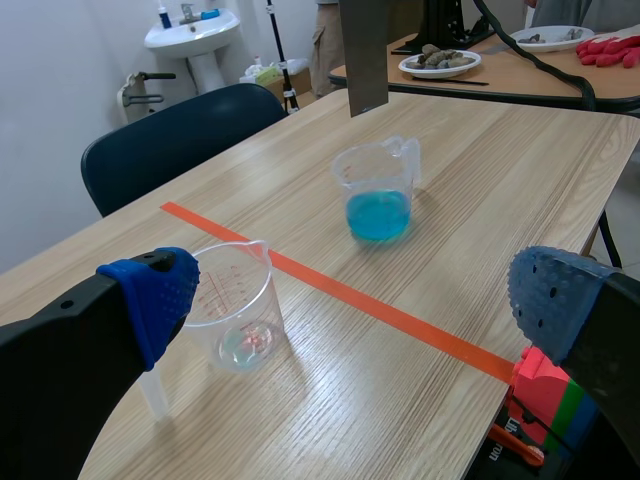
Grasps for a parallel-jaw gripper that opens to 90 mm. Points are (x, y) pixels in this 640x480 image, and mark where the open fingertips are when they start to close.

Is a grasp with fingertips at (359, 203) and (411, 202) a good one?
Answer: No

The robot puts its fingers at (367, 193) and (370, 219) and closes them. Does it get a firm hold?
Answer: Yes

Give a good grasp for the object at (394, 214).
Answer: [[338, 208], [414, 186]]

